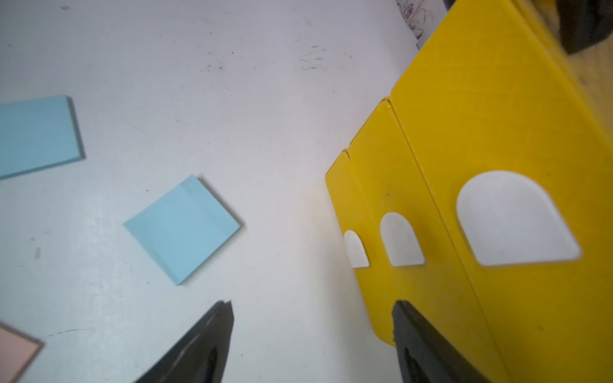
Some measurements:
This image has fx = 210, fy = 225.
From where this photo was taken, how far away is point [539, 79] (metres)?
0.079 m
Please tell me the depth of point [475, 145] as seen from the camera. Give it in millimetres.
101 mm
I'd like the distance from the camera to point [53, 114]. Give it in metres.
0.230 m
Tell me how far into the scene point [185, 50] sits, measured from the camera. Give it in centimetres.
30.0 cm
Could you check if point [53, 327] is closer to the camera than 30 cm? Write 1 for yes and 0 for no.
1
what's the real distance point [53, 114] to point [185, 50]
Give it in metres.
0.164 m
